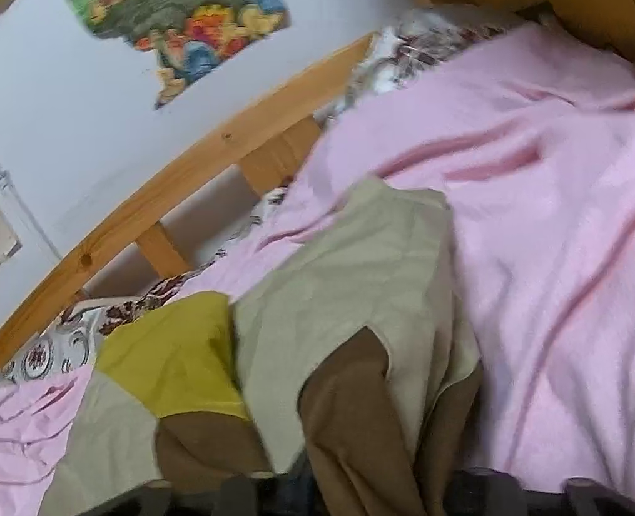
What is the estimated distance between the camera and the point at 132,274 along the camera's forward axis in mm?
686

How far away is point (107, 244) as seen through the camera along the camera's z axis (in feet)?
2.138

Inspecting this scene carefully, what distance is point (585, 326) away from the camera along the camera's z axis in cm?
13.2

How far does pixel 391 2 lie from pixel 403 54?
25.7 centimetres

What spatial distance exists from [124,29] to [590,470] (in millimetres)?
764

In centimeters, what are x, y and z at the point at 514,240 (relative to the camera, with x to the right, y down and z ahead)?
(9.1, -1.1, 20.5)

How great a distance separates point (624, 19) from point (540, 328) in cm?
29.0

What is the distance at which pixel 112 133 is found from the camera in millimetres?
668

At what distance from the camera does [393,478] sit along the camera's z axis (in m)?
0.101

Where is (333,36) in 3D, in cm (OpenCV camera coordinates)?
(1.5, -32.5, 62.3)

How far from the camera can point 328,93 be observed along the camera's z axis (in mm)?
583

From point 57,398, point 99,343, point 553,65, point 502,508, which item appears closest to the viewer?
point 502,508

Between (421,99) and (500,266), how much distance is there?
20.4cm

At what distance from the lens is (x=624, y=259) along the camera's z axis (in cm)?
13.4

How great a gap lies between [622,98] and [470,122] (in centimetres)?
11.6

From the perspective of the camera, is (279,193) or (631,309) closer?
(631,309)

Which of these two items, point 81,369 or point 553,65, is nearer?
point 553,65

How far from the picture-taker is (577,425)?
0.121 m

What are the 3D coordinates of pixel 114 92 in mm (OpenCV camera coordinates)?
(-318, -269, 648)

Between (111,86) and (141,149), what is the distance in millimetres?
120

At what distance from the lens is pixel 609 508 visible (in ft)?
0.213

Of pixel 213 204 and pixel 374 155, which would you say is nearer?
pixel 374 155

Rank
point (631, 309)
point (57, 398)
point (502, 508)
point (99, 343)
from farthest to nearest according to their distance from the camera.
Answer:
point (99, 343), point (57, 398), point (631, 309), point (502, 508)
